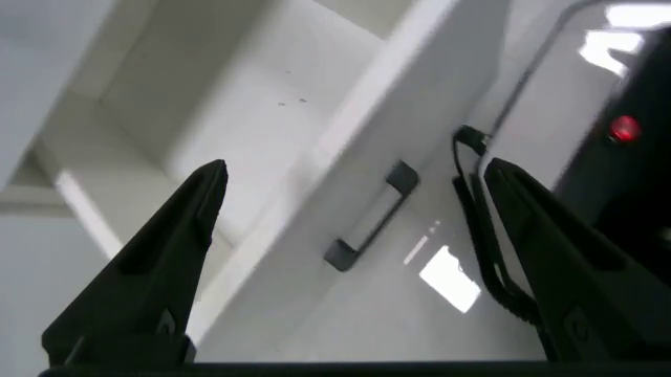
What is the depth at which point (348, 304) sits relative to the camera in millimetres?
727

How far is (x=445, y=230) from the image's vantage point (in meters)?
0.704

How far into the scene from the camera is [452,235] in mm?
701
